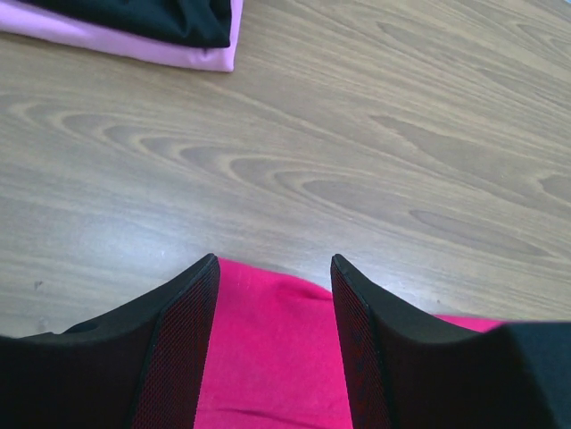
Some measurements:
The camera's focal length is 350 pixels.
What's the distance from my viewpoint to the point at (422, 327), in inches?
2.8
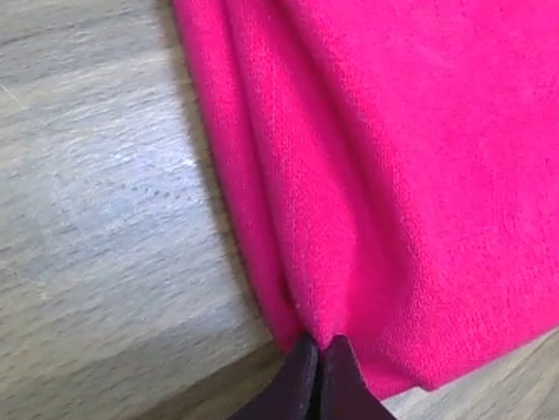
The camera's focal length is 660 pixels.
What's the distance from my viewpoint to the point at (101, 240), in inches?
5.4
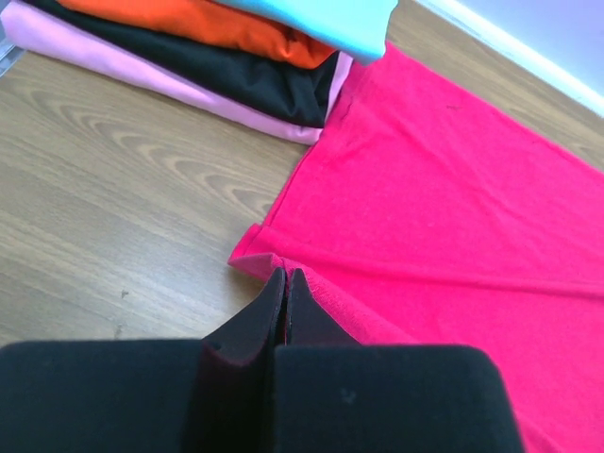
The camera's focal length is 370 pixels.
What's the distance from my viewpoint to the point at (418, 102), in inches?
14.7
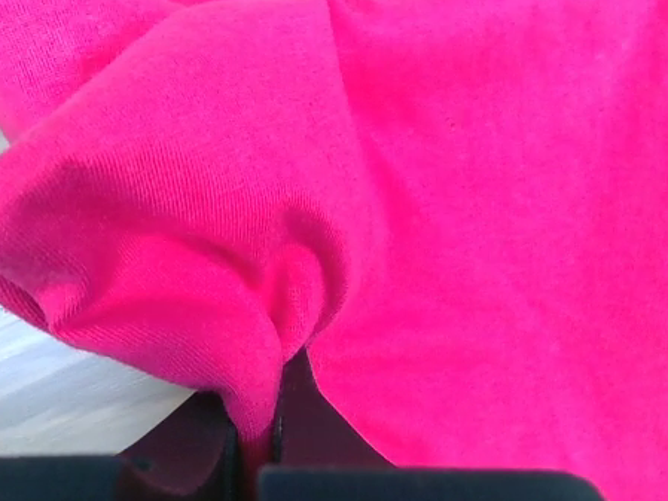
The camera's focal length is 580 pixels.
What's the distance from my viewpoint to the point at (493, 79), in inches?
7.4
